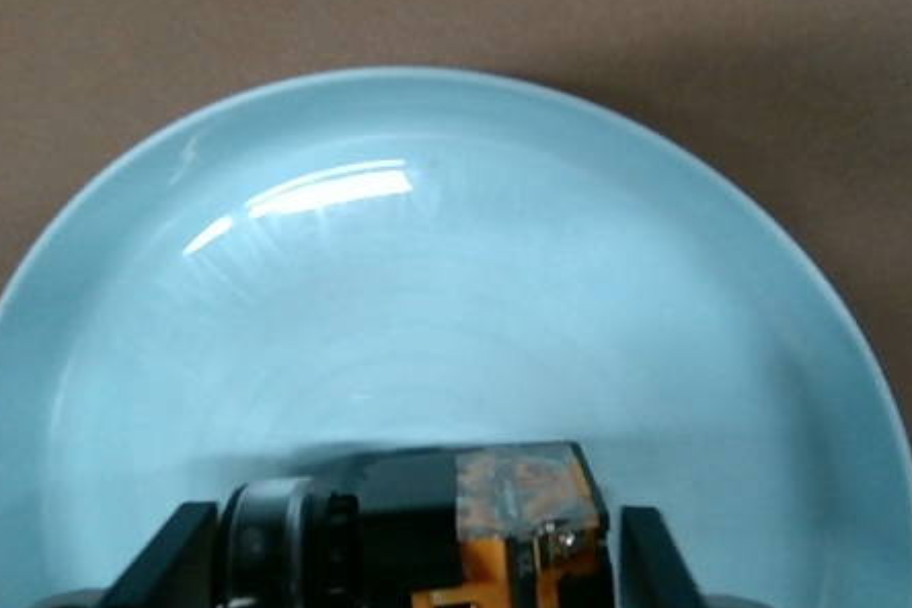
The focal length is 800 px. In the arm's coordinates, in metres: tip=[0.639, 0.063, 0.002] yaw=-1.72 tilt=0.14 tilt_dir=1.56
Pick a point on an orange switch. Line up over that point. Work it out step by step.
Orange switch: at (420, 582)
Spot straight below the gripper: (418, 560)
Gap right in the picture ≈ 0.007 m
Gap up in the picture ≈ 0.013 m, after correcting for the viewing angle (in raw pixels, the point is below the landing spot)
Picture right, in the arm's axes = (cos(yaw), sin(yaw)) = (cos(-1.72), sin(-1.72)) = (-0.149, -0.989)
Picture up, in the arm's axes = (-sin(yaw), cos(yaw)) = (0.989, -0.149)
Move = gap right × picture right + gap up × picture up = 0.007 × (-0.149, -0.989) + 0.013 × (0.989, -0.149) = (0.012, -0.009) m
New position = tip + move = (0.639, 0.063) + (0.012, -0.009) = (0.651, 0.054) m
Distance to move = √(0.012² + (-0.009)²) = 0.015 m
Lined up already (within 0.02 m)? 0.015 < 0.02, so yes
